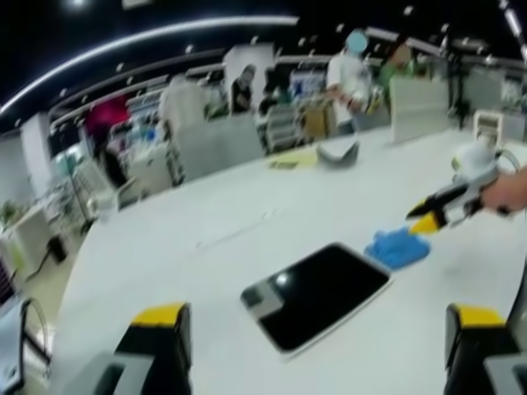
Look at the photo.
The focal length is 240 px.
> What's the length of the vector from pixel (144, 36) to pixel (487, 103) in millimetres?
7106 millimetres.
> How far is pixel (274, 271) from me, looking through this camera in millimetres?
458 millimetres.
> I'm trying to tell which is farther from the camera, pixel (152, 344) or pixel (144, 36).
Pixel (144, 36).
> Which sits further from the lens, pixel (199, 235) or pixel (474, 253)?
Pixel (199, 235).
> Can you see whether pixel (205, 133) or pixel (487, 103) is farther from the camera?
Pixel (487, 103).
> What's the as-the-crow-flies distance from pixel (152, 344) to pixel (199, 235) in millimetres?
593 millimetres.
